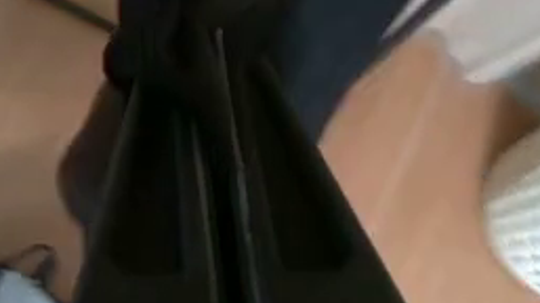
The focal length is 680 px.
How far away from the viewer does the surface at 30,22 sit in feet?

4 feet

Can you see whether the surface at 536,243 or the surface at 496,133 is farther from the camera?

the surface at 496,133

Give me the depth of the surface at 57,272. I need it in feet.

4 feet

Report the depth value at the surface at 402,184. I need it in feet.

5 feet

How far away does the surface at 13,11 sit from the point where this was shot in feet?

4 feet

9 feet: is the surface at 444,182 farther than that from the camera? (Y/N)

N

